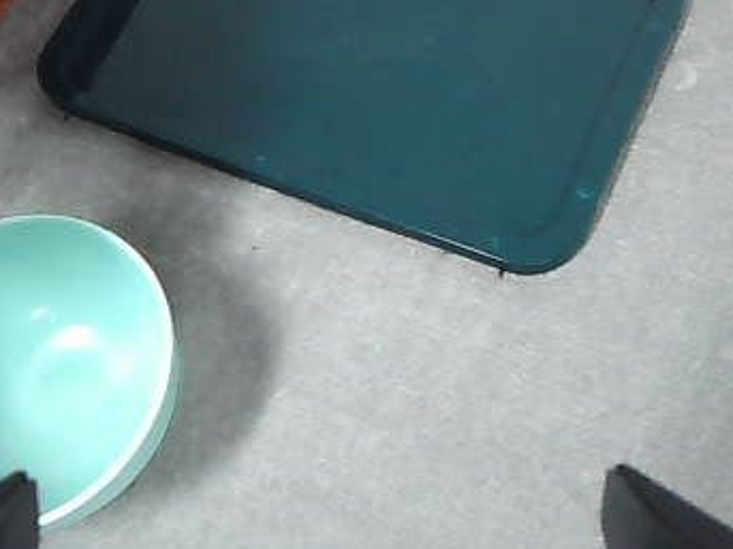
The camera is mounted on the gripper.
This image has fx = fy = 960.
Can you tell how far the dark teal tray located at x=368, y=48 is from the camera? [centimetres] 43.8 cm
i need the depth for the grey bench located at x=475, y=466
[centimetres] 35.7 cm
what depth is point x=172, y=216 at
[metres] 0.419 m
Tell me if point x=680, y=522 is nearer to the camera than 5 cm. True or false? false
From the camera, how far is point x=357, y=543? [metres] 0.351 m
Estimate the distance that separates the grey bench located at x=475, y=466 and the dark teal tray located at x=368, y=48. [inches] 7.7 in
